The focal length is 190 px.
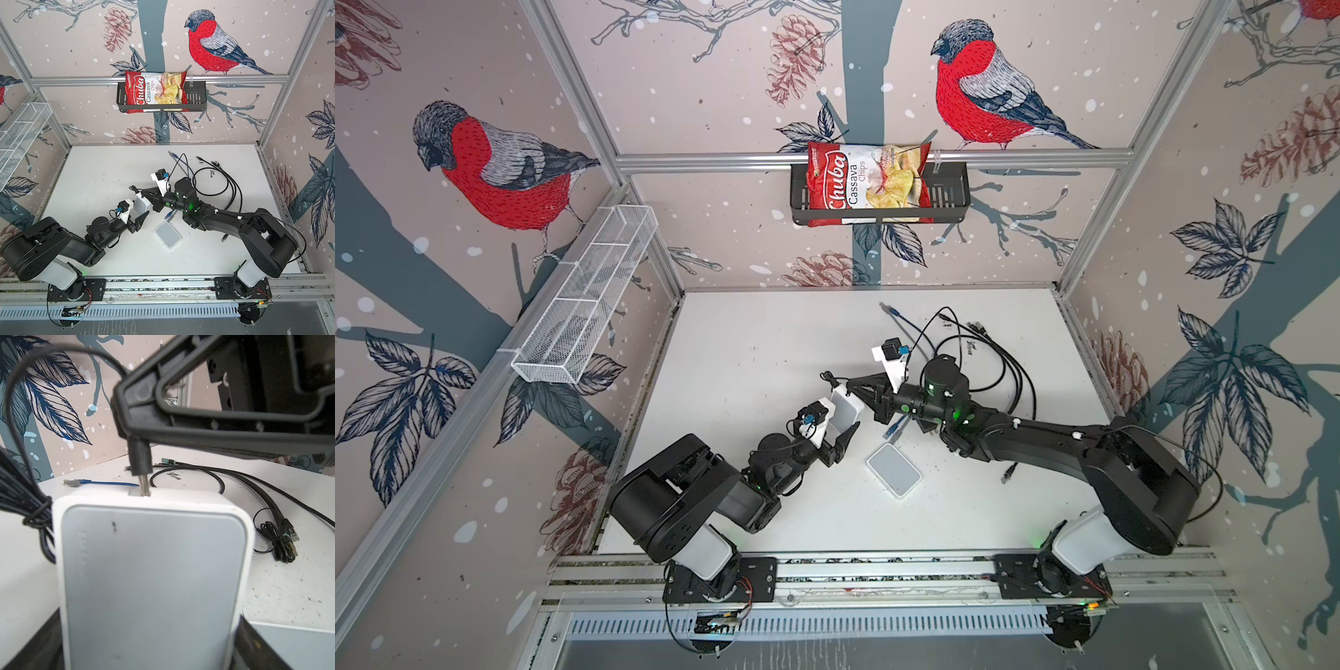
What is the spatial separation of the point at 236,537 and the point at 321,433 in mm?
46

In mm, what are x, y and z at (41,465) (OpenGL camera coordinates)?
(-351, 97, -479)

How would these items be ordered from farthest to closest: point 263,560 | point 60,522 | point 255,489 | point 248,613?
point 255,489, point 263,560, point 248,613, point 60,522

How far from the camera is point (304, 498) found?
1.450 feet

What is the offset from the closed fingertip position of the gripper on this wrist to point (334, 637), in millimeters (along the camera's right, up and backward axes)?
(162, -65, -100)

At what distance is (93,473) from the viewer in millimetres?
509

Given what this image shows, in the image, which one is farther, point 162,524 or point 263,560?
point 263,560

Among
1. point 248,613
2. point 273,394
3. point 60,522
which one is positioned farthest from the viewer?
point 248,613

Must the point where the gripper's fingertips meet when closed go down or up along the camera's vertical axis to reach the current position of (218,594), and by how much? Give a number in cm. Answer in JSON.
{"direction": "up", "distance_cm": 1.9}

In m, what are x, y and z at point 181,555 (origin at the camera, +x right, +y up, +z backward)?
(0.004, -0.016, -0.063)

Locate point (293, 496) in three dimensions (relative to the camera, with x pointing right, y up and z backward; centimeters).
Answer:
(26.9, 1.3, -44.9)

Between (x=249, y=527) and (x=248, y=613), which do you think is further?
(x=248, y=613)

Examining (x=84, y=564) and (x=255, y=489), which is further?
(x=255, y=489)

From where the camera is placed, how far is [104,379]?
54.4 cm

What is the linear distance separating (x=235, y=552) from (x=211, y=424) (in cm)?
4.0

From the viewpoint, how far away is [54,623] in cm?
7.1

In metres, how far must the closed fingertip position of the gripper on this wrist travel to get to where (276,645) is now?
0.156

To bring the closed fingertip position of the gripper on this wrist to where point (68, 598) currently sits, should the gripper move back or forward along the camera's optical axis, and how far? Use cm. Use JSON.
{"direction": "back", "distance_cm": 3.2}

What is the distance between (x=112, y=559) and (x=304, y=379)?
87 mm

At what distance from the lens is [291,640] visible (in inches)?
7.41

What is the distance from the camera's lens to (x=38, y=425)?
0.450 m

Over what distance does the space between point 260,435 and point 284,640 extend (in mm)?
196

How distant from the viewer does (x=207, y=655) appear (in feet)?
0.241

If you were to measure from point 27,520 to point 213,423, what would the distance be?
0.075 metres

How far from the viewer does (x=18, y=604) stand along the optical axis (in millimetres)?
203

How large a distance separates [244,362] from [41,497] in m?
0.098

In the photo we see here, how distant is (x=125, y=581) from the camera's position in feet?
0.206
